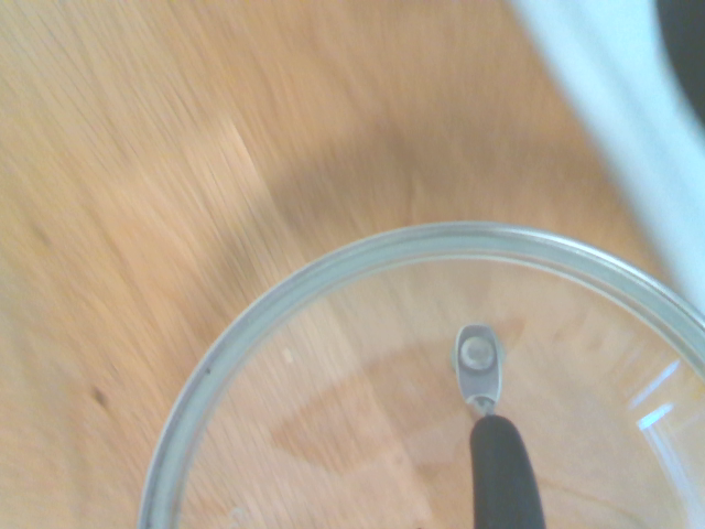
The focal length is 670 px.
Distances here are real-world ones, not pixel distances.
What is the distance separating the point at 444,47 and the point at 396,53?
1.5 centimetres

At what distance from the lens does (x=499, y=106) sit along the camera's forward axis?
19.7 cm

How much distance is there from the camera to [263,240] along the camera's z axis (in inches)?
7.33

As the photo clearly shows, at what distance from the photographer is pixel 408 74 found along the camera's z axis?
19.6 cm

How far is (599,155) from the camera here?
203mm

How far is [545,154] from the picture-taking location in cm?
19.9

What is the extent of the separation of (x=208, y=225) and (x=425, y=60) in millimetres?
79

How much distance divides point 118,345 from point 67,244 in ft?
0.10

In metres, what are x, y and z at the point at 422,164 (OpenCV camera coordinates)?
(0.020, -0.027, 0.194)

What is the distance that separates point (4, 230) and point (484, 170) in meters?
0.13

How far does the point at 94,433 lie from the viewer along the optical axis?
18.1 cm

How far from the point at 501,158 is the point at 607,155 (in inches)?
1.29

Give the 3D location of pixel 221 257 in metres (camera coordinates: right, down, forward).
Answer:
(-0.036, 0.000, 0.184)

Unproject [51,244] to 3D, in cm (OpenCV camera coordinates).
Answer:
(-7.9, -0.4, 17.5)

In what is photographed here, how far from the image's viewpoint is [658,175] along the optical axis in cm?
20.8

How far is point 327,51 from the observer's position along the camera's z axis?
0.19 metres

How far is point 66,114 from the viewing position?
0.571ft

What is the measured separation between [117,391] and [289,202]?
0.227ft
